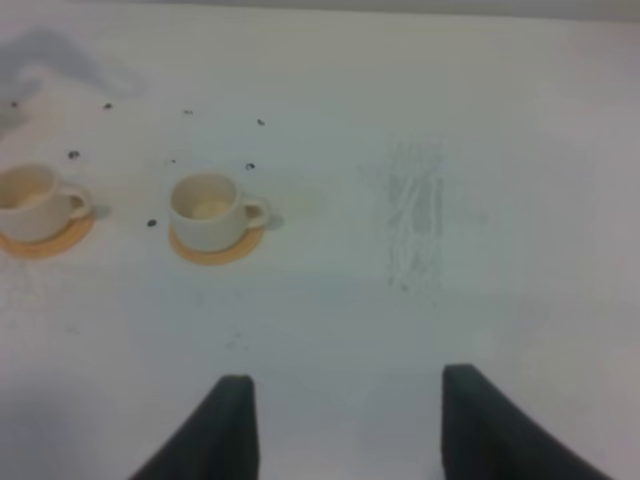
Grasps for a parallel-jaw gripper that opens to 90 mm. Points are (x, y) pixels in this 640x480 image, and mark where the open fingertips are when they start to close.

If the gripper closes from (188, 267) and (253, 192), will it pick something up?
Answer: Yes

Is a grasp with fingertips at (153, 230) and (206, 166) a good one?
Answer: No

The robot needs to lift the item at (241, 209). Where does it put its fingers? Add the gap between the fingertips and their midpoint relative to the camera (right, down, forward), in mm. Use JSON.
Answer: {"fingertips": [[162, 237], [280, 211]], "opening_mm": 90, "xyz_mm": [-72, -16, 458]}

